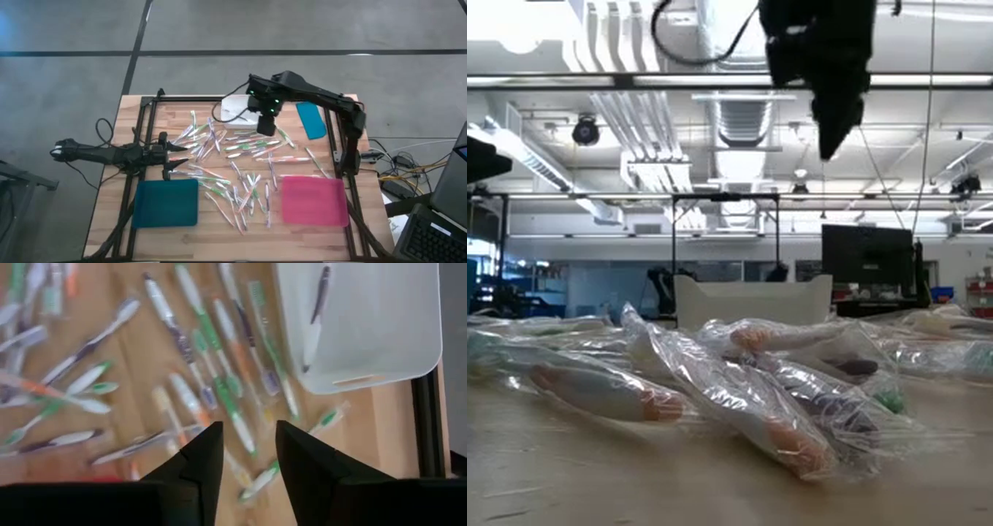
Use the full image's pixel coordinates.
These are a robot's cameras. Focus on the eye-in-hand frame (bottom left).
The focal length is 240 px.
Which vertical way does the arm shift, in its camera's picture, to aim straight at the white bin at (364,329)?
Judging by the wrist camera, the tool tip reaches alignment with the white bin at (364,329) by moving up.
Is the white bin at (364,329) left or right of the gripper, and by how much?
The sideways correction needed to align the end effector with the white bin at (364,329) is 15.3 cm right.
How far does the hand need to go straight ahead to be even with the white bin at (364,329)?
Along the gripper's pointing direction, the white bin at (364,329) lies ahead of the fingertips by 20.4 cm.
